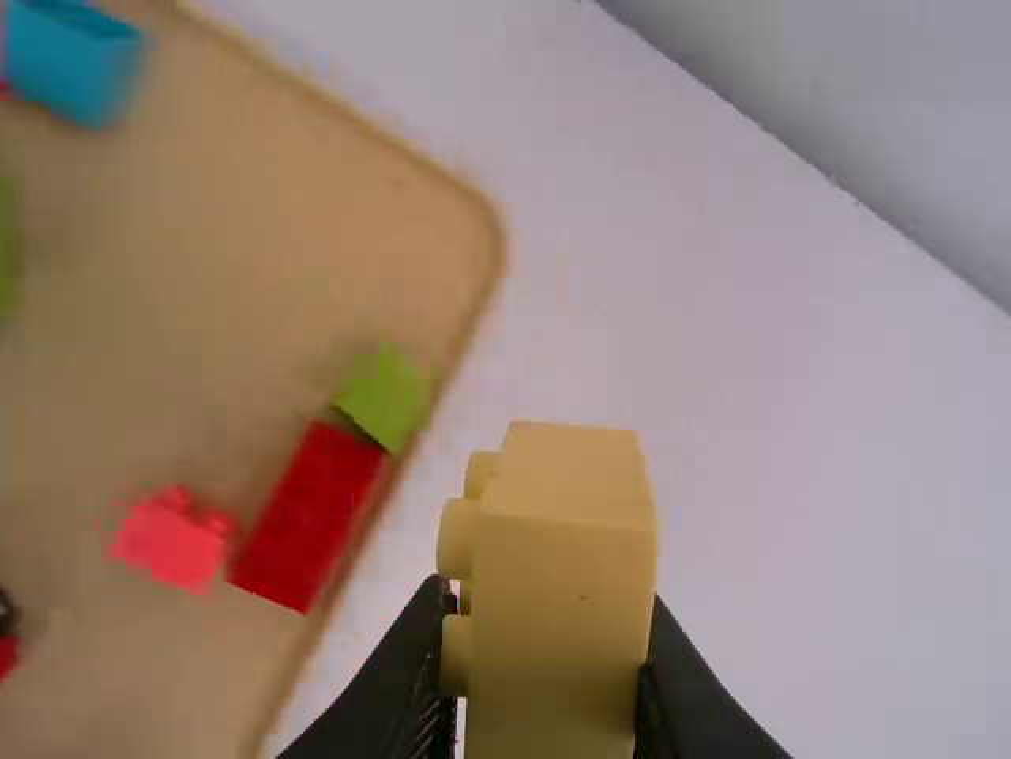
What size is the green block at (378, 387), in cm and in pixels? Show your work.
Physical span ~ 3.3 cm
Opposite edges: (352, 365), (423, 424)
Apparent span = sqrt((423 - 352)**2 + (424 - 365)**2) = 92 px
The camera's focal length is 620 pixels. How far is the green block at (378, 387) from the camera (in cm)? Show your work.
Depth = focal length * physical span / apparent span = 620 * 3.3 / 92 = 22.2 cm
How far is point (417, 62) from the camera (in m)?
0.278
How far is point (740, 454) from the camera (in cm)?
31.0
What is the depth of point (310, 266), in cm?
25.2
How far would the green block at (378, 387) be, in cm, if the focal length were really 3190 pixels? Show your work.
Depth = focal length * physical span / apparent span = 3190 * 3.3 / 92 = 114.4 cm
